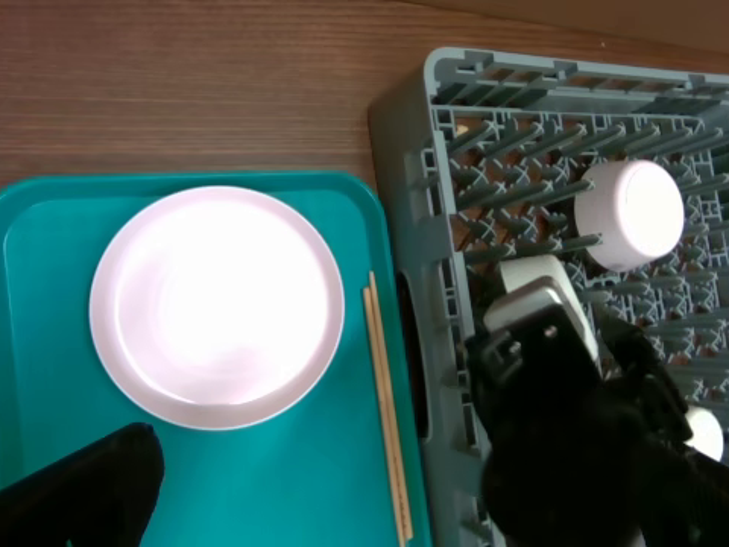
**Question:** How wide is the plate near (216, 295) from the gripper's point of view in meters?
**Answer:** 0.186

**Question:** How far away does the teal tray near (280, 483) sit from the point where this was shot in meters?
**Answer:** 0.399

